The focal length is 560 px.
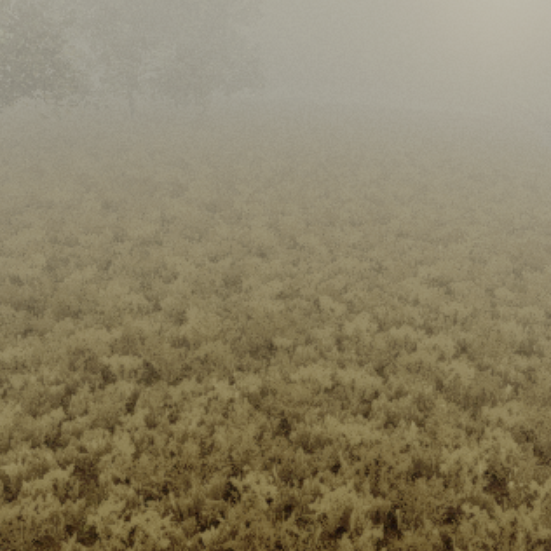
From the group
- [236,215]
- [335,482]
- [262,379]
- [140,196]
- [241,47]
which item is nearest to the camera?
[335,482]

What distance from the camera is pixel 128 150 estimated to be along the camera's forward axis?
89.3 ft

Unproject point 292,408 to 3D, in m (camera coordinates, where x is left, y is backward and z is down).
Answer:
(-0.28, -7.97, 1.82)

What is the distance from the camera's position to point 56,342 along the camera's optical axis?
942 cm

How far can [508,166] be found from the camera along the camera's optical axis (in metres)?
26.4

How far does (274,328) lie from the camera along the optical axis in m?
10.1

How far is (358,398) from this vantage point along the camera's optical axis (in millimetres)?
8517

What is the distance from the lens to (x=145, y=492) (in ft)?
22.7

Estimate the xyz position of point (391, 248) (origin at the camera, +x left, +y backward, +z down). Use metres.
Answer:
(-3.08, -14.30, -0.75)

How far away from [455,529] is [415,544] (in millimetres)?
1000

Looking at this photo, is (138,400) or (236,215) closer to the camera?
(138,400)

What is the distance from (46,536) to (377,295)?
6603 millimetres

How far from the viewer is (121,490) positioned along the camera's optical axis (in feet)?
21.9

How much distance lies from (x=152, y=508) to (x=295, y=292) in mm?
5879

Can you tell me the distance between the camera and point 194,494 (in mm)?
6596

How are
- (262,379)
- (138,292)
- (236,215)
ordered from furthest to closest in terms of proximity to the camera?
1. (236,215)
2. (138,292)
3. (262,379)

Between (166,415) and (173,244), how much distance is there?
296 inches

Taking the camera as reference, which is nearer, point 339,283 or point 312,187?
point 339,283

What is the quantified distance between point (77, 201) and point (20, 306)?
787 centimetres

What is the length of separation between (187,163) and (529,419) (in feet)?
66.1

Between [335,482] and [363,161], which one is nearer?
[335,482]
